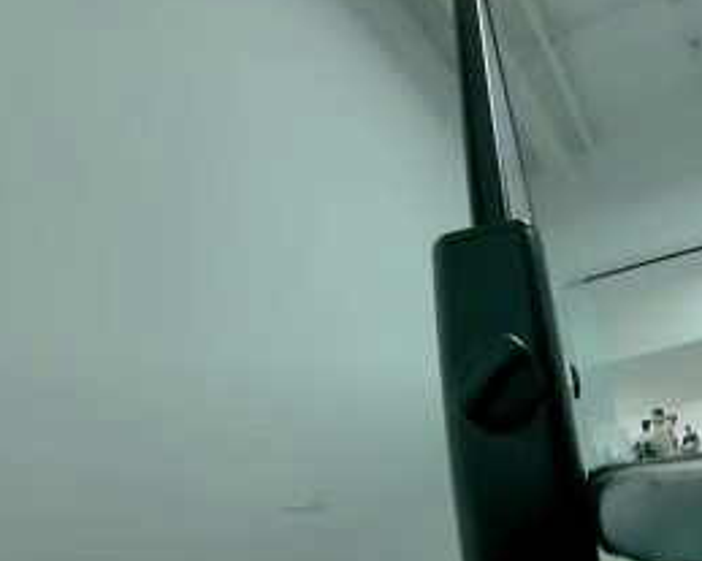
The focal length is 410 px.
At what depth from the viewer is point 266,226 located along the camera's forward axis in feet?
3.142

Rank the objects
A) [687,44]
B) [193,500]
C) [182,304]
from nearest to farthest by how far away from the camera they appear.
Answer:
[193,500] < [182,304] < [687,44]

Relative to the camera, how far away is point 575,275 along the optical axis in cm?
231.2

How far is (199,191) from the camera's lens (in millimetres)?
866

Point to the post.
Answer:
(516, 494)

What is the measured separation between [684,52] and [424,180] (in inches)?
76.36

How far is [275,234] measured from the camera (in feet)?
3.157

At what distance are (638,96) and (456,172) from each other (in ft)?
4.959

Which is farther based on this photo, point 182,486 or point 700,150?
point 700,150

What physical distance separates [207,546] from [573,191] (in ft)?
9.030

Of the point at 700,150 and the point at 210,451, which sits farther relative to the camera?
the point at 700,150

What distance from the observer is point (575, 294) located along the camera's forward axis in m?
2.270

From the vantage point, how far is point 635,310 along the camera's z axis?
2066mm

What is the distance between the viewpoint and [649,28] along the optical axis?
1.830 meters

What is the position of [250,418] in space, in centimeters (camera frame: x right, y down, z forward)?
(-18.5, 23.1, 74.4)

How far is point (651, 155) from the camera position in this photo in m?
2.193

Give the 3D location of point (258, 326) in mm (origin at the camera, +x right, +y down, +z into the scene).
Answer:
(-176, 83, 839)

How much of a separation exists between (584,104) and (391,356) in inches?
90.22
